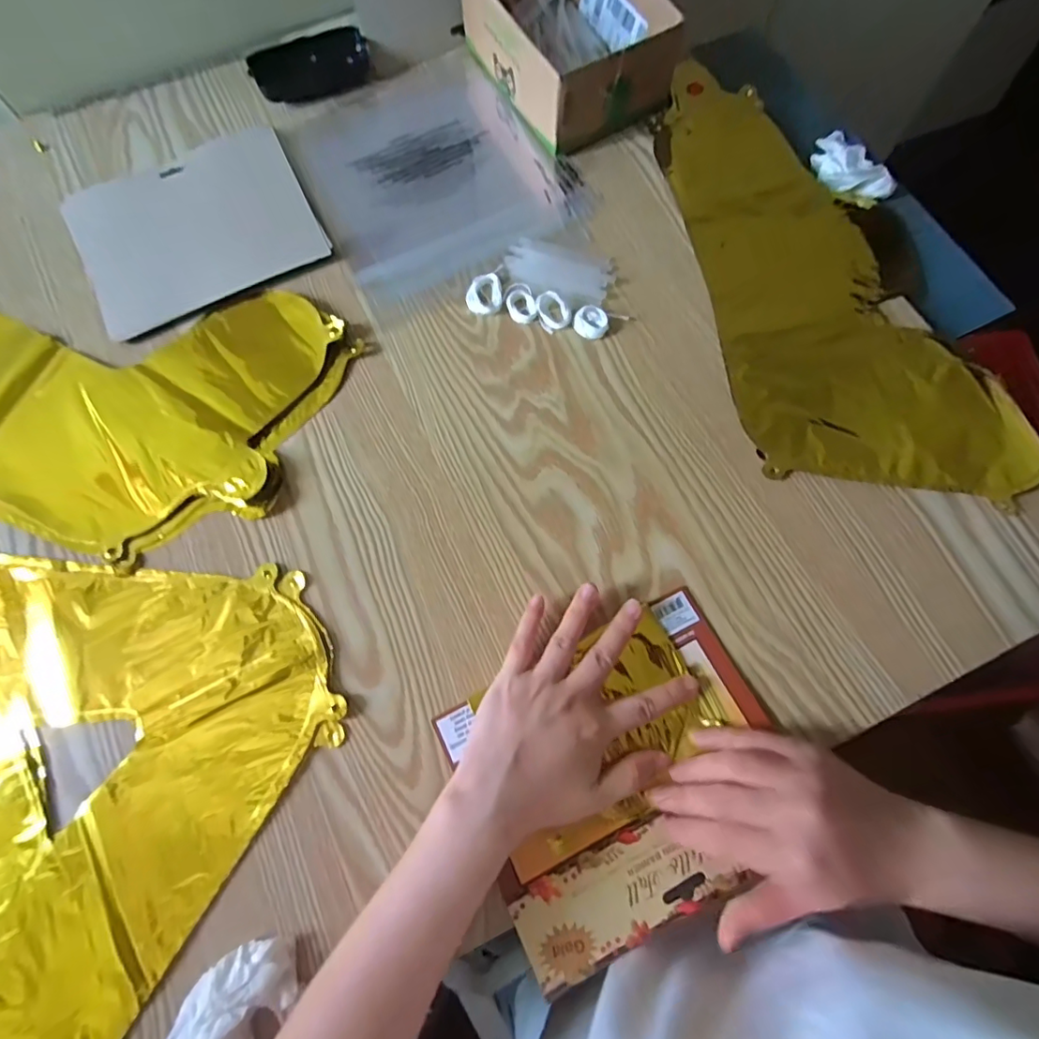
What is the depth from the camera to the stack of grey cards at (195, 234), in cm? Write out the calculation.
Opposite edges: (86, 275), (301, 186)
True size across the line of sight ≈ 20.4 cm
Apparent size = sqrt((301 - 86)^2 + (275 - 186)^2) = 233 px
Focal length ≈ 530 px
Depth = focal length * true size / apparent size = 530 * 20.4 / 233 = 46.4 cm
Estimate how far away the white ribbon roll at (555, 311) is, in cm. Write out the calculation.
Opposite edges: (550, 290), (550, 333)
True size across the line of sight ≈ 3.5 cm
Apparent size = 333 - 290 = 43 px
Depth = focal length * true size / apparent size = 530 * 3.5 / 43 = 43.1 cm
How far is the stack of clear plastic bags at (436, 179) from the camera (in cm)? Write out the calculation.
Opposite edges: (352, 274), (574, 165)
True size across the line of sight ≈ 23.0 cm
Apparent size = sqrt((574 - 352)^2 + (274 - 165)^2) = 247 px
Depth = focal length * true size / apparent size = 530 * 23.0 / 247 = 49.4 cm
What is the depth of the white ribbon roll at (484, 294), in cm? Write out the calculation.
Opposite edges: (485, 273), (485, 316)
True size across the line of sight ≈ 3.5 cm
Apparent size = 316 - 273 = 43 px
Depth = focal length * true size / apparent size = 530 * 3.5 / 43 = 43.1 cm
